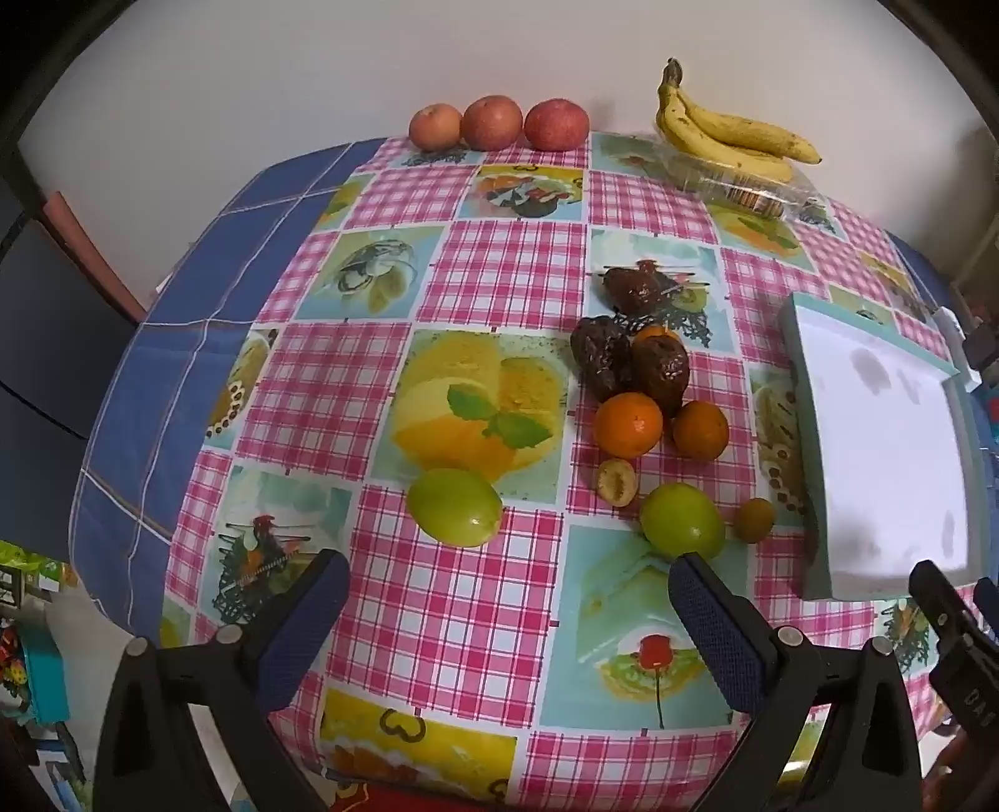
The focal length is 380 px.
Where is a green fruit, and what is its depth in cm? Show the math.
Pixel: (452, 503)
Edge pixels: (405, 499), (501, 515)
Size in pixels = √((501 - 405)² + (515 - 499)²) = 97 px
True size ≈ 4.9 cm
Depth = focal length × true size / size in pixels = 380 × 4.9 / 97 = 19.2 cm
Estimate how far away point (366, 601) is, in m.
0.196
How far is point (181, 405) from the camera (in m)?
0.266
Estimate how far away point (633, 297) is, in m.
0.239
